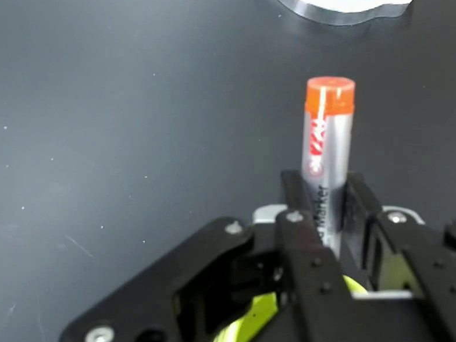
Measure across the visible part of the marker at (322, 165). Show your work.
True span ≈ 1.7 cm
Edges: (301, 164), (348, 168)
Apparent span = √((348 - 301)² + (168 - 164)²) = 47 px
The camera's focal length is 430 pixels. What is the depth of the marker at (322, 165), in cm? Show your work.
Depth = focal length · true span / apparent span = 430 · 1.7 / 47 = 15.6 cm
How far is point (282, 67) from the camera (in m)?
0.40
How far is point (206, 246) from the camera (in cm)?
11.2
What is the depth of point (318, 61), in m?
0.41
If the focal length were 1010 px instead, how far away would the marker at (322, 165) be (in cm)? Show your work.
Depth = focal length · true span / apparent span = 1010 · 1.7 / 47 = 36.5 cm
